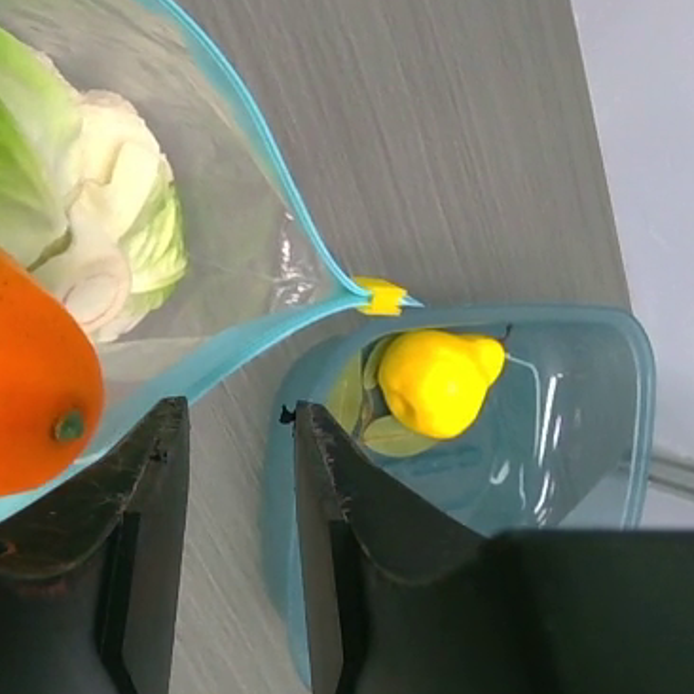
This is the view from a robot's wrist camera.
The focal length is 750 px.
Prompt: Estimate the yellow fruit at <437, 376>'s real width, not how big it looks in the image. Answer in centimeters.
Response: 7.4 centimeters

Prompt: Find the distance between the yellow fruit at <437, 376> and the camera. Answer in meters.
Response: 0.483 meters

